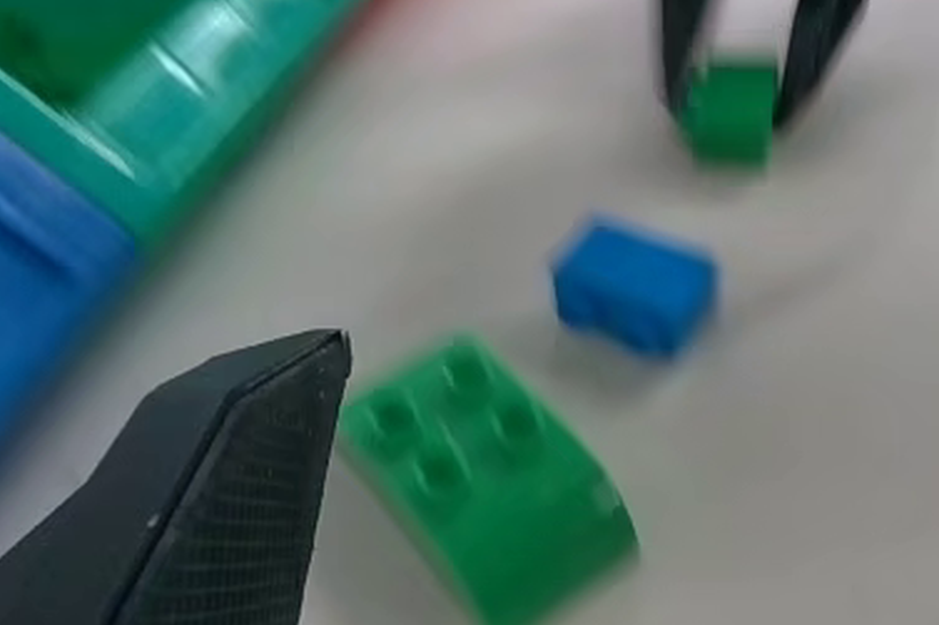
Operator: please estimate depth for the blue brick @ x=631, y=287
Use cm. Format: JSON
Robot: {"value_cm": 21.1}
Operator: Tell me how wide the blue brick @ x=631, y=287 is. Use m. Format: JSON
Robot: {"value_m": 0.025}
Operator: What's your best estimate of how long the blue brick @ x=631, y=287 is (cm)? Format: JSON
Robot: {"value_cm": 3.6}
